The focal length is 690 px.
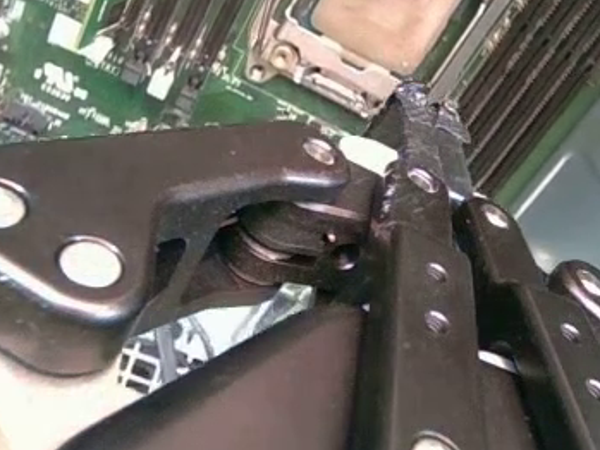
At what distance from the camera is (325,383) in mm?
76

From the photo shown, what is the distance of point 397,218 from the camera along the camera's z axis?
0.10m

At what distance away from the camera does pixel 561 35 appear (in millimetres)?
235

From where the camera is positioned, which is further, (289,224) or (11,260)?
(289,224)

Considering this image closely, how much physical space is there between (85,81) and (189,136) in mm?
183

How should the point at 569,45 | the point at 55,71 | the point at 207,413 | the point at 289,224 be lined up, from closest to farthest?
the point at 207,413 → the point at 289,224 → the point at 569,45 → the point at 55,71

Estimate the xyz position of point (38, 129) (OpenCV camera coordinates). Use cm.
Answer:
(-10.3, -3.8, 27.9)

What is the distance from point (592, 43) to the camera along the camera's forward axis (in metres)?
0.24

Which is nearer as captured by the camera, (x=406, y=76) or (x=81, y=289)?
(x=81, y=289)

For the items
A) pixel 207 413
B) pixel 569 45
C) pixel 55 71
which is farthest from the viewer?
pixel 55 71

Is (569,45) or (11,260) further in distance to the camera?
(569,45)

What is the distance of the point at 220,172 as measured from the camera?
0.314 feet

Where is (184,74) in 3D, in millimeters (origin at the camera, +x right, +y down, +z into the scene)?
(-41, -54, 248)

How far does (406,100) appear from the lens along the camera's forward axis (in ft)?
0.51

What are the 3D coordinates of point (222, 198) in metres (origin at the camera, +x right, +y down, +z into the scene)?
(-0.010, -0.004, 0.095)

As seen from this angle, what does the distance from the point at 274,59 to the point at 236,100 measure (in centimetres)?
2.8

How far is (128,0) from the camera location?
23.3cm

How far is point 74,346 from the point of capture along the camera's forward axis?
6.9cm

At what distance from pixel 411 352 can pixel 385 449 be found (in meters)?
0.01

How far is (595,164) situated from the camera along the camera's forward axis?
239 millimetres

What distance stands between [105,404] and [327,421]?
22 millimetres

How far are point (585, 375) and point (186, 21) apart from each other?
19.9 cm

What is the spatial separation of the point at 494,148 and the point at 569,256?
5.5 centimetres
